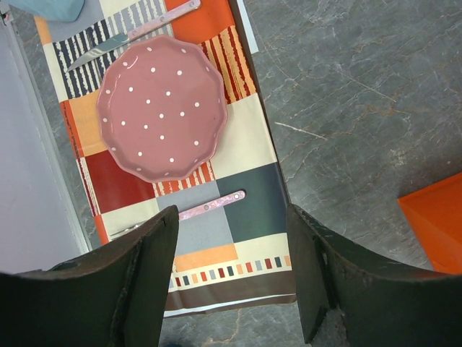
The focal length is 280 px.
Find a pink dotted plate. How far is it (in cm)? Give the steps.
Position in the image: (161, 105)
Edges: (153, 38), (169, 179)
Span in pixels = √((169 − 153)² + (179 − 38)²) = 142 px
Physical span ≈ 19.2 cm
Distance from the camera = focal length × physical span ÷ span in pixels = 280 × 19.2 ÷ 142 = 37.9 cm
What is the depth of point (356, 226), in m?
0.355
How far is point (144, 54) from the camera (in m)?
0.392
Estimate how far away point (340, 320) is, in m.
0.075
